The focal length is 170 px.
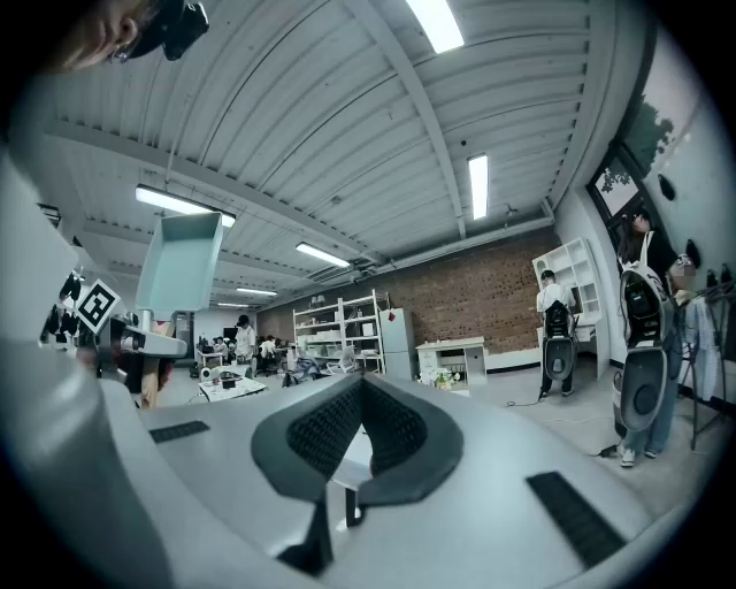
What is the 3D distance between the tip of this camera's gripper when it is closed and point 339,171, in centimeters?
224.9

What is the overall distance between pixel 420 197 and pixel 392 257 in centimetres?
219.6

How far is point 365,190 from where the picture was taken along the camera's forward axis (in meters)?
2.150

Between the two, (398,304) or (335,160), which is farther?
(398,304)

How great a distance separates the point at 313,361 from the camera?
8.895 feet

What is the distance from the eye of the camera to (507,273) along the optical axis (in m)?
2.881

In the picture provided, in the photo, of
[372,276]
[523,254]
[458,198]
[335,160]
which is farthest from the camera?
[372,276]

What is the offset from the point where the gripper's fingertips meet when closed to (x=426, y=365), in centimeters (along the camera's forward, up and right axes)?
(297.9, -137.9, 119.8)

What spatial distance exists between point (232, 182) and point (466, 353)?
4.439 m

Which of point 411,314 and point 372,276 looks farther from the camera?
point 372,276

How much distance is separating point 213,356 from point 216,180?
5.793m

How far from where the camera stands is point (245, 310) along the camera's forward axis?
667.4cm

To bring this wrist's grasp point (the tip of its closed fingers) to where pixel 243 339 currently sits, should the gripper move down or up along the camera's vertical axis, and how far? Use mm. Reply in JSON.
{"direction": "down", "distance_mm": 807}

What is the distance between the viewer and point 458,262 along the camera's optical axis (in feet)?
11.390

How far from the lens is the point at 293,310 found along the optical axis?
18.958 feet

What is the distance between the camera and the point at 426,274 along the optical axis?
12.698 ft

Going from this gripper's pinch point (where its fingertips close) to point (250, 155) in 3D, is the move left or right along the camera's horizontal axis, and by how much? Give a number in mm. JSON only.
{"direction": "left", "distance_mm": 1181}

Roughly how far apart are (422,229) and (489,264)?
157.3cm

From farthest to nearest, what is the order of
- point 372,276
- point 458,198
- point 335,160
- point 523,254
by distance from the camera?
point 372,276, point 523,254, point 458,198, point 335,160

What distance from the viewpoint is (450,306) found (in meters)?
3.487

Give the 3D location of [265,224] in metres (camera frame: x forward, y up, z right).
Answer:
(2.533, 1.084, -1.625)

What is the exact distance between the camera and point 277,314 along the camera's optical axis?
679.1 cm

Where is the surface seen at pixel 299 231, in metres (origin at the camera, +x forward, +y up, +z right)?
(2.878, 1.042, -1.138)

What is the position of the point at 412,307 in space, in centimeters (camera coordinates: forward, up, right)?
(398.8, -39.8, 113.3)

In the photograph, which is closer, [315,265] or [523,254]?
[523,254]

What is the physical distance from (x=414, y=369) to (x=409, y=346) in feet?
1.708

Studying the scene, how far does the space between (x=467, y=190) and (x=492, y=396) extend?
3.093 m
